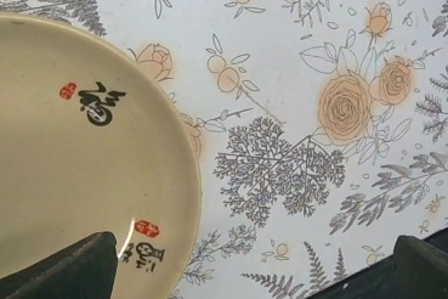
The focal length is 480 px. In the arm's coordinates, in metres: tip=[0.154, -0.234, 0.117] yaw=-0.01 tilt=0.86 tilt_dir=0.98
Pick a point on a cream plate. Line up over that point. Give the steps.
Cream plate: pixel (29, 141)
Going straight down, the gripper lands at: (152, 195)
Offset right in the image ≈ -0.050 m
Offset up in the image ≈ 0.027 m
Image right, in the arm's axes = (cos(yaw), sin(yaw)) = (cos(-0.01), sin(-0.01)) = (1.000, -0.010)
Image up, in the arm's axes = (-sin(yaw), cos(yaw)) = (0.010, 1.000)
Move = offset right * image right + offset up * image up = -0.050 * (1.000, -0.010) + 0.027 * (0.010, 1.000) = (-0.050, 0.028) m
Goal = tip + move = (0.154, -0.234) + (-0.050, 0.028) = (0.104, -0.206) m
Distance to move = sqrt((-0.050)^2 + 0.028^2) = 0.057 m
Lined up before moving (within 0.02 m)? 0.057 >= 0.02, so no
